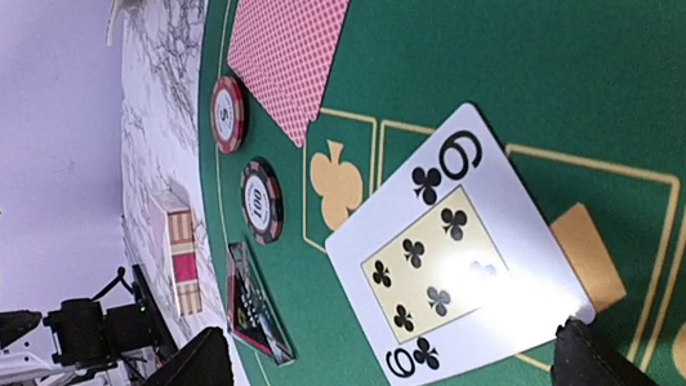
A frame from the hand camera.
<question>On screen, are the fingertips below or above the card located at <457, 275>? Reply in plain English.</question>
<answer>In the photo, the fingertips are below the card located at <457, 275>.</answer>
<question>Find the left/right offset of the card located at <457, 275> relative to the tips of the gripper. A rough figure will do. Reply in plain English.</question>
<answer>Estimate: 2 cm right.</answer>
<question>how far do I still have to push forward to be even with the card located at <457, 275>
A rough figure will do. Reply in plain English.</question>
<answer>Approx. 3 cm.</answer>
